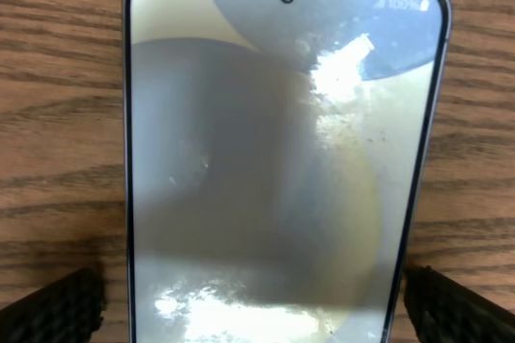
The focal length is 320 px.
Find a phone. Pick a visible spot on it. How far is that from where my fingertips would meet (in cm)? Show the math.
Where the fingertips would meet: at (244, 287), depth ≈ 9.5 cm
Phone: at (282, 87), depth ≈ 8.3 cm
Forward = object depth − fingertip depth = 8.3 − 9.5 = -1.2 cm
Right of the fingertips ≈ 1.0 cm
Down from the fingertips ≈ -5.7 cm
Total distance = √(forward² + right² + down²) = √((-1.2)² + 1.0² + (-5.7)²) = 5.9 cm
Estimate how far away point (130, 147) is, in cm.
8.7
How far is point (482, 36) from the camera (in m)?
0.080
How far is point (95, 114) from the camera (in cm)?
8.5
